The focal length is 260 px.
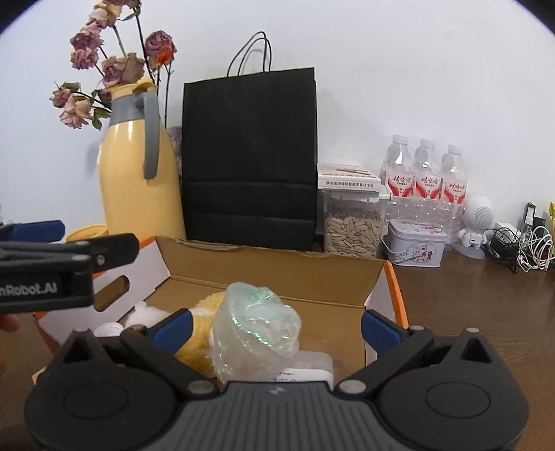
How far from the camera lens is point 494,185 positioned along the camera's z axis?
43.4 cm

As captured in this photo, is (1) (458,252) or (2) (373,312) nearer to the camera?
(2) (373,312)

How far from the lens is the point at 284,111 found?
379 millimetres

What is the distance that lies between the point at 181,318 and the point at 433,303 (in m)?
0.34

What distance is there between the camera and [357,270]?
29.4cm

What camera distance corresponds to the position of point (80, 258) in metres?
0.08

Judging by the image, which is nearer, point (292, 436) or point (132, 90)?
point (292, 436)

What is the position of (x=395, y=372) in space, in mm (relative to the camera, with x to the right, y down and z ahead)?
(33, 34, 61)

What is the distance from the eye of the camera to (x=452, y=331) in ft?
0.84

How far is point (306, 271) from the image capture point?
312 millimetres

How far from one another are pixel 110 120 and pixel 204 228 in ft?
0.90

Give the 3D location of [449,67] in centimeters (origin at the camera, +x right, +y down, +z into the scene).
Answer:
(36.9, -39.3, 35.5)

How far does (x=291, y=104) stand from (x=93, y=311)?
1.341ft

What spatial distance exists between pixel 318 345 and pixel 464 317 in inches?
8.40

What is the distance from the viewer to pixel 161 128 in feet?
1.14

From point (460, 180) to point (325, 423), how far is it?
0.55 m

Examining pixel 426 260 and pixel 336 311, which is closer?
pixel 336 311

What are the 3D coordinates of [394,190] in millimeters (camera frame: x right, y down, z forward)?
(223, -114, 452)

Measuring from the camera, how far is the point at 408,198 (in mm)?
451

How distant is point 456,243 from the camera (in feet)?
1.58

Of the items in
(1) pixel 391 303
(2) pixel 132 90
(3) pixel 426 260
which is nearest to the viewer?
(1) pixel 391 303

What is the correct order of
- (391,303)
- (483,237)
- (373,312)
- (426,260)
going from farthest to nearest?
(483,237) > (426,260) > (391,303) > (373,312)

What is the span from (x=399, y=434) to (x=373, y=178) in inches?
14.72
